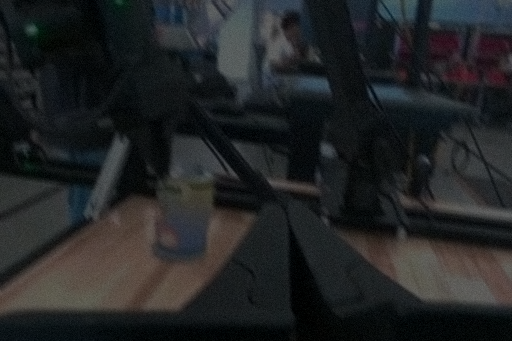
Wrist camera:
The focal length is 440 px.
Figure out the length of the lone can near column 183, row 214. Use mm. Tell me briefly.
around 113mm
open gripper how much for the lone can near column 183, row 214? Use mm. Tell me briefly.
59mm, roughly.
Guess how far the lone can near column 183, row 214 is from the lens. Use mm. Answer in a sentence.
I'd say 500mm.
